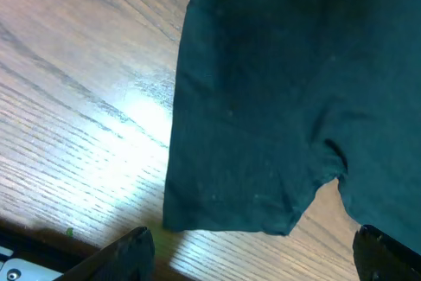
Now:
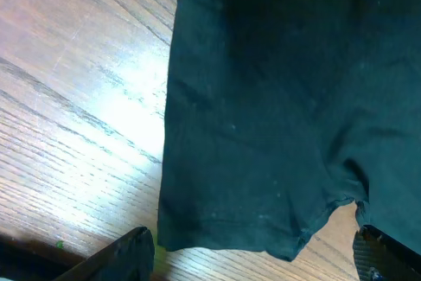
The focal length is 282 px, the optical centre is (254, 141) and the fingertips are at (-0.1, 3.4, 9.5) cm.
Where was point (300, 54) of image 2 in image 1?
[283, 50]
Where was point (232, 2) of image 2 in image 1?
[230, 9]
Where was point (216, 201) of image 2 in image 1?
[215, 184]
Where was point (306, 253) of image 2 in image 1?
[298, 233]
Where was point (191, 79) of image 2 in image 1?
[196, 72]
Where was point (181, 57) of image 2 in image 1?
[187, 54]
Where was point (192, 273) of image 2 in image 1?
[194, 258]
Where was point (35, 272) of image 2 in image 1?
[48, 254]
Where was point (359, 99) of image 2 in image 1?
[332, 87]
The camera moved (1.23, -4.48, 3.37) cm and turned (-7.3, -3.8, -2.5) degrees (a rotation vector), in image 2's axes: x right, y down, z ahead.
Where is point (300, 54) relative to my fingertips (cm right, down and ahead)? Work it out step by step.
Same point in image 1: (283, 50)
Lens distortion: small
Without the rotation = (283, 50) rotated by (7.3, 3.8, 2.5) degrees = (309, 9)
Parallax in y = 9 - 54 = -45 px
Pixels from centre = 9 - 141 = -132 px
Depth = (focal length * move down - pixels from centre * move ahead) / parallax = (282 * (-4.48) - (-132) * 3.37) / (-45) = (-1263.36 - (-444.84)) / (-45) = -818.52 / (-45) = 18.2 cm
Right of the camera = (x - centre x) * depth / focal length = (300 - 254) * 18.2 / 282 = 3.0 cm
Down from the camera = (y - centre y) * depth / focal length = (54 - 141) * 18.2 / 282 = -5.6 cm
From the fingertips = (right, down, depth) - fingertips = (3.0, -5.6, 18.2) - (-0.1, 3.4, 9.5) = (3.1, -9.0, 8.7) cm
Is that point where the fingertips would close? no
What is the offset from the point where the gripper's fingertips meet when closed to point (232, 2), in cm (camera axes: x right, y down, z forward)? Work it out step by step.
Same point in image 1: (230, 9)
Lens distortion: small
Without the rotation = (230, 9) rotated by (7.3, 3.8, 2.5) degrees = (255, -38)
Parallax in y = -38 - 2 = -40 px
Pixels from centre = -38 - 141 = -179 px
Depth = (focal length * move down - pixels from centre * move ahead) / parallax = (282 * (-4.48) - (-179) * 3.37) / (-40) = (-1263.36 - (-603.23)) / (-40) = -660.13 / (-40) = 16.5 cm
Right of the camera = (x - centre x) * depth / focal length = (232 - 254) * 16.5 / 282 = -1.3 cm
Down from the camera = (y - centre y) * depth / focal length = (2 - 141) * 16.5 / 282 = -8.1 cm
From the fingertips = (right, down, depth) - fingertips = (-1.3, -8.1, 16.5) - (-0.1, 3.4, 9.5) = (-1.2, -11.5, 7.0) cm
Is that point where the fingertips would close? no
